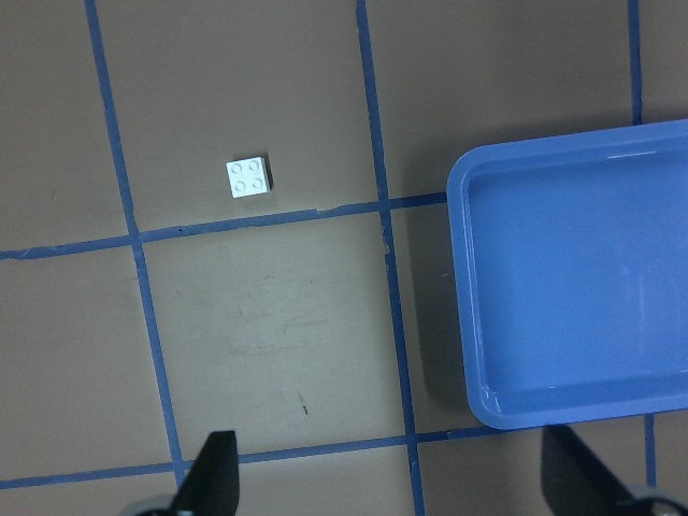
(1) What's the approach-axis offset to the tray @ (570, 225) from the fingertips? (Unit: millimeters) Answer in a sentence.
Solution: Counting only the direction the gripper points, the tray @ (570, 225) is ahead of the jaw tips by 320 mm.
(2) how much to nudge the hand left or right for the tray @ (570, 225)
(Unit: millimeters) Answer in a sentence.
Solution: The left/right gap between the gripper fingers and the tray @ (570, 225) measures 196 mm to the right.
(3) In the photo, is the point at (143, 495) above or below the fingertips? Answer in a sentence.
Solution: The point at (143, 495) appears below the fingertips in the photo.
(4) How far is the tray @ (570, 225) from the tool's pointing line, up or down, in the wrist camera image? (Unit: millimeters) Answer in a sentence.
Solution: On the wrist cam picture, the tray @ (570, 225) is away from where the fingers aim, vertically, by 55 mm up.
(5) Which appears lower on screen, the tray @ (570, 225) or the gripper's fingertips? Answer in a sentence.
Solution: In the image, the gripper's fingertips appear lower than the tray @ (570, 225).
